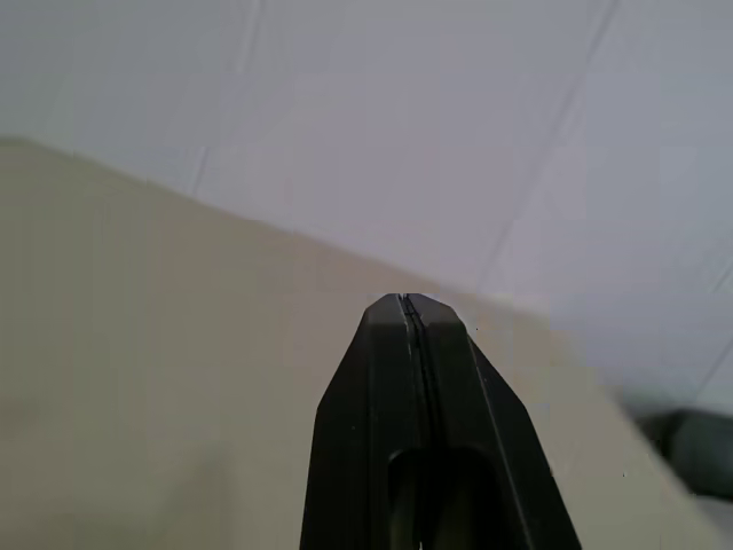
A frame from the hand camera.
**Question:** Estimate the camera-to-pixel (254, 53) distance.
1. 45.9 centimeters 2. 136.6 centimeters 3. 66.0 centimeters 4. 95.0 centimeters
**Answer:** 3

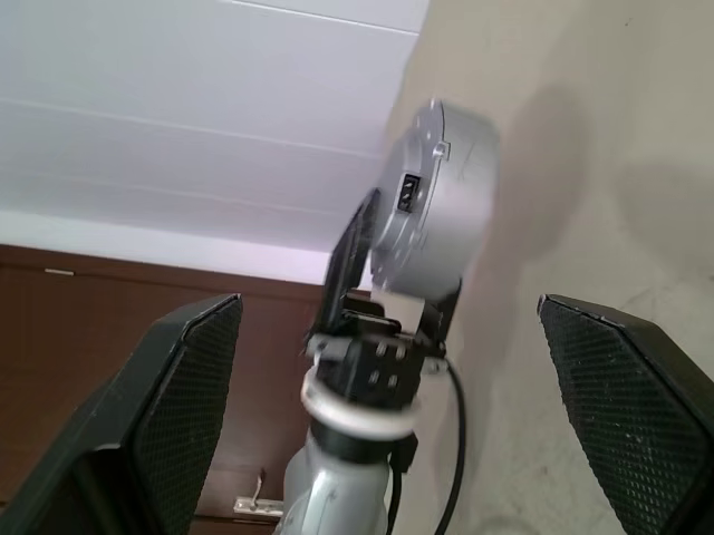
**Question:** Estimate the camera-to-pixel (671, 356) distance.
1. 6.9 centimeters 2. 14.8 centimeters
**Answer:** 1

